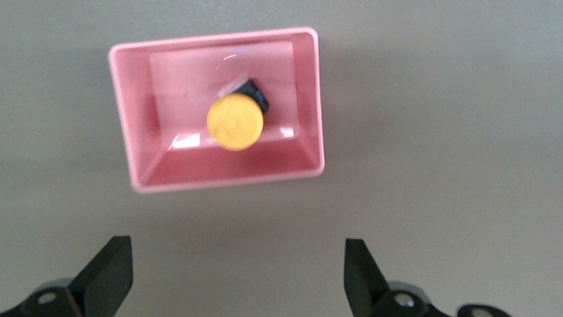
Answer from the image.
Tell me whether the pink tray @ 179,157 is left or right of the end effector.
left
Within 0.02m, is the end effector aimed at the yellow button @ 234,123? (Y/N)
N
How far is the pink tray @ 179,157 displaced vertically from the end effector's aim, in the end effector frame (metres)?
up: 0.005
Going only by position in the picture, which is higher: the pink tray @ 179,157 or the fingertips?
the pink tray @ 179,157
